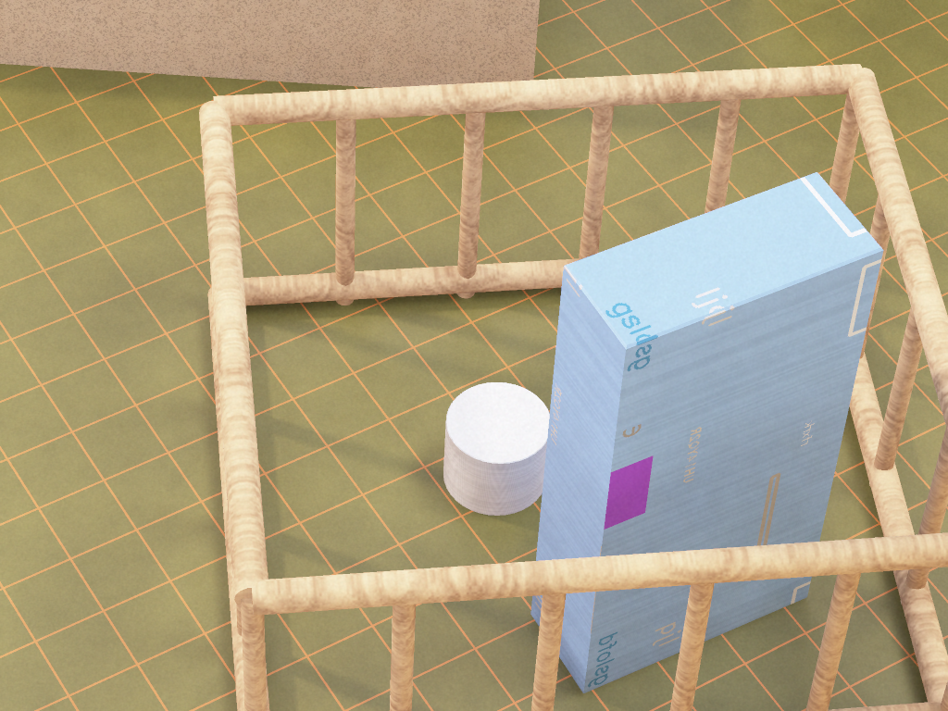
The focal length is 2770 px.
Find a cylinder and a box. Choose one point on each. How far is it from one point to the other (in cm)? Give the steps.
Cylinder: at (495, 448), depth ≈ 101.6 cm
Box: at (701, 409), depth ≈ 88.9 cm
Offset across the image ≈ 6.7 cm
Depth offset = 101.6 - 88.9 = 12.7 cm
Distance = √(offset across the image² + depth offset²) = √(6.7² + 12.7²) = 14.4 cm
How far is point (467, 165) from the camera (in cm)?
105.1
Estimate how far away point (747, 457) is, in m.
0.925
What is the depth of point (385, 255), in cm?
112.1
